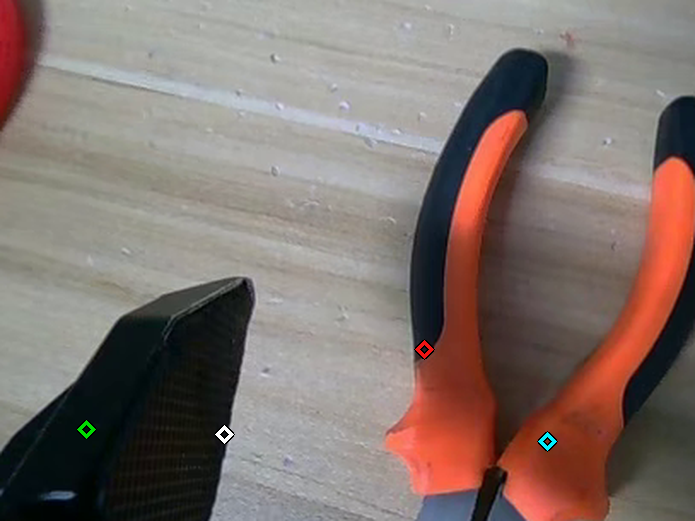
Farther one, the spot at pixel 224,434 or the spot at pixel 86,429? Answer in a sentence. Of the spot at pixel 224,434 and the spot at pixel 86,429, the one farther from the camera is the spot at pixel 224,434.
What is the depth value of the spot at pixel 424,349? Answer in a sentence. From the viewpoint of this photo, the spot at pixel 424,349 is 13.0cm away.
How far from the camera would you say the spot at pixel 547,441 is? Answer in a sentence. The camera depth at the spot at pixel 547,441 is 12.0cm.
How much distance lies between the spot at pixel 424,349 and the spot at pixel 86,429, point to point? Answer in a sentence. The direct distance between the spot at pixel 424,349 and the spot at pixel 86,429 works out to 7.6cm.
